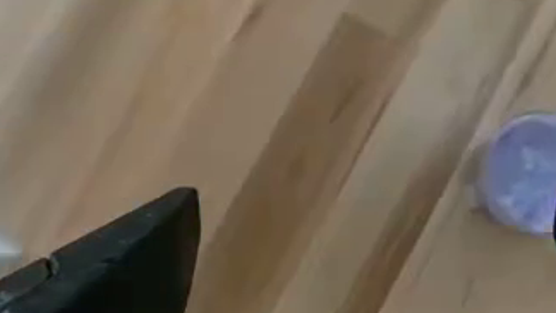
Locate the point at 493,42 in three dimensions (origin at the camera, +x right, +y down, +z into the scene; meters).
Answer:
(0.110, -0.058, 0.273)

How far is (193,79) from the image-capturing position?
0.289m

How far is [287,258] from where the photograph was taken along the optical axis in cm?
27.2

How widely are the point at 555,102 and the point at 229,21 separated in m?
0.171

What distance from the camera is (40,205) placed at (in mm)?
290

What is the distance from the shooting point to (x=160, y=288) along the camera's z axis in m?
0.091

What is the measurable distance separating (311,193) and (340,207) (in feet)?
0.052

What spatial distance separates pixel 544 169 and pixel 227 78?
0.158 meters

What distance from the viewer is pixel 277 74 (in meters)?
0.284

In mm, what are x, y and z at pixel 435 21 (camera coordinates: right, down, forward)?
(81, -70, 278)

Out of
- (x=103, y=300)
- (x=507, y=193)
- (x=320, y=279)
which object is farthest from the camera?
(x=320, y=279)

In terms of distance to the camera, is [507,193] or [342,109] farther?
[342,109]

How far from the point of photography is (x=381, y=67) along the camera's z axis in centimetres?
27.8

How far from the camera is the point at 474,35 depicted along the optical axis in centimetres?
27.4

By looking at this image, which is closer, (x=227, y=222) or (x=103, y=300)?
(x=103, y=300)

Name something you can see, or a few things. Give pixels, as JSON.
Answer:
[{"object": "small purple glass holder", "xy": [543, 171]}]

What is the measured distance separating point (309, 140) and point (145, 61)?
9.6cm

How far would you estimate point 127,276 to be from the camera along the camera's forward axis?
0.081m
